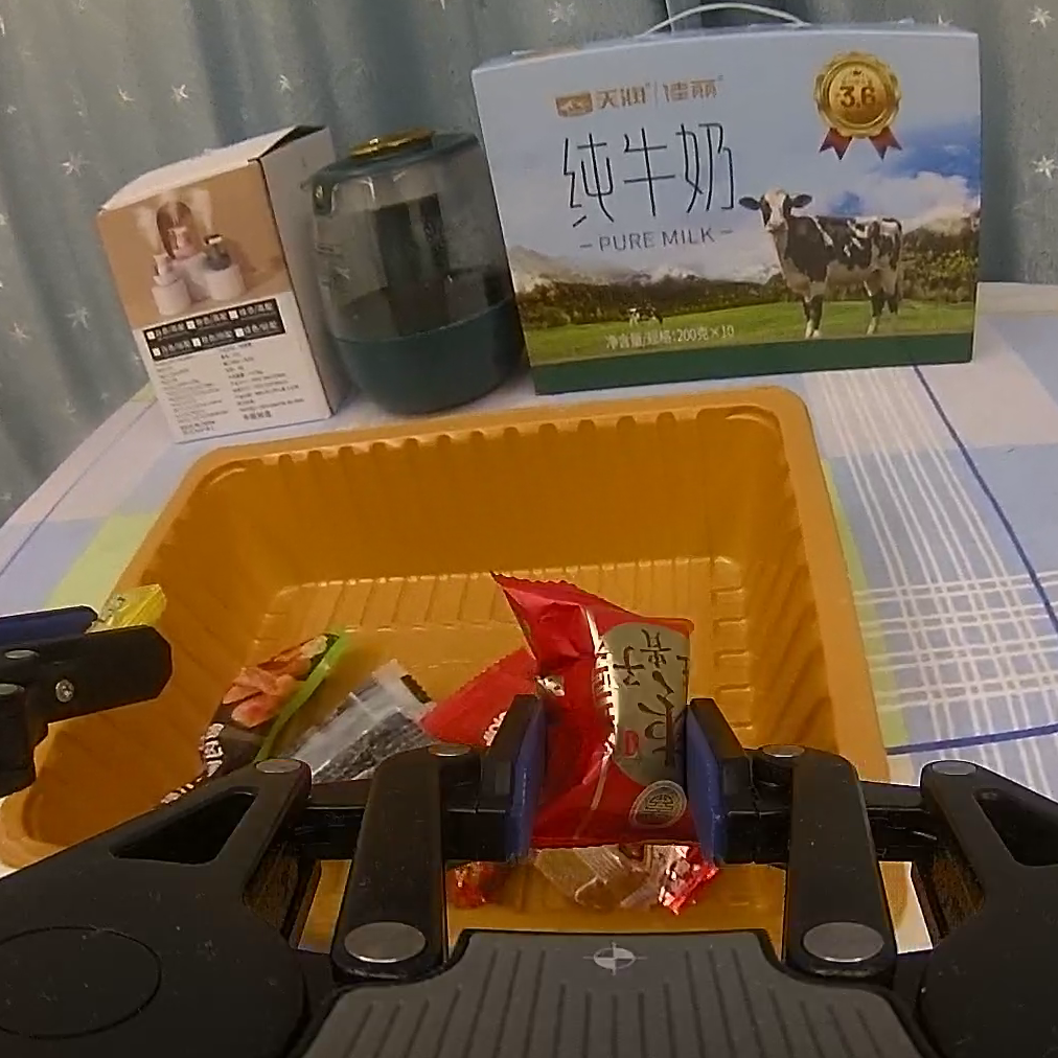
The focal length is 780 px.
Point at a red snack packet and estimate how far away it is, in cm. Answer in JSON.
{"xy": [612, 667], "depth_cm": 13.5}
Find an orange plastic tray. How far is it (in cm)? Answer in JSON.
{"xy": [693, 507], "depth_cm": 31.3}
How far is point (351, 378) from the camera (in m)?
0.51
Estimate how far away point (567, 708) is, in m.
0.14
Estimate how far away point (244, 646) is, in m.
0.32
